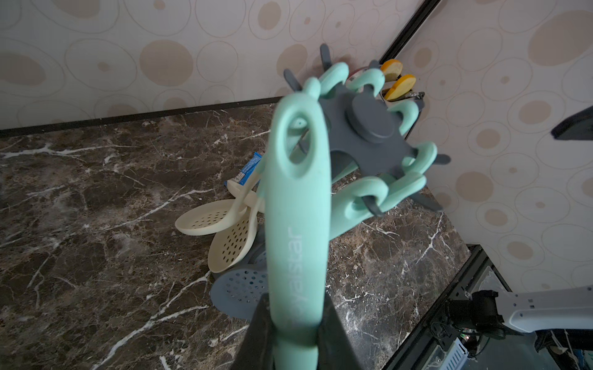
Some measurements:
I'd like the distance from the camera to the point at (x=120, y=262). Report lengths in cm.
36.3 cm.
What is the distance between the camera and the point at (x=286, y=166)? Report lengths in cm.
5.8 cm from the camera.
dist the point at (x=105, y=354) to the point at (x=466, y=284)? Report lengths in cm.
88.5 cm
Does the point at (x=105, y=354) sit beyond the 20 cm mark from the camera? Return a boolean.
true
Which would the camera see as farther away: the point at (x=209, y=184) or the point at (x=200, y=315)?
The point at (x=209, y=184).
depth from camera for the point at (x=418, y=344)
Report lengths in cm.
50.8 cm.
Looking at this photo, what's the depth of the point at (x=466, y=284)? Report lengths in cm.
It's 64.2 cm away.
